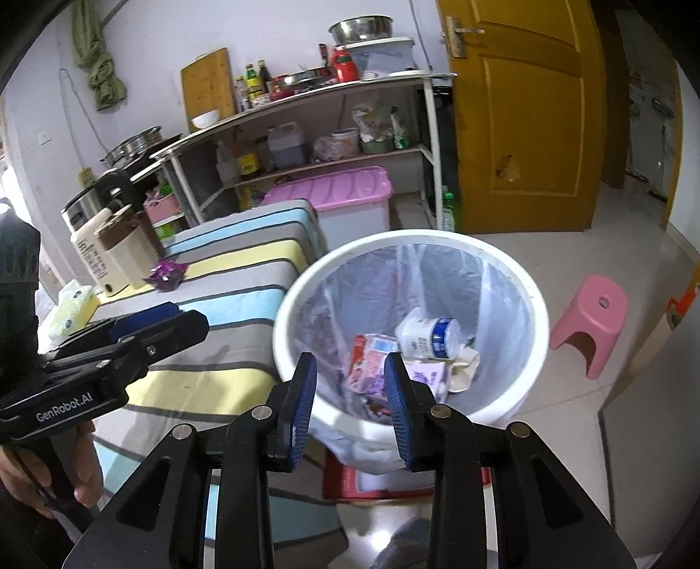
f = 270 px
farther item, the white bottle seen at [431, 335] vs the white bin seen at [516, 280] ... the white bottle
point [396, 358] depth from viewpoint ... 11.5 cm
point [157, 116] distance from viewpoint ... 101.6 cm
range to point [383, 357] ... 29.5 cm
deeper object, point [228, 394] vs point [120, 304] ... point [120, 304]
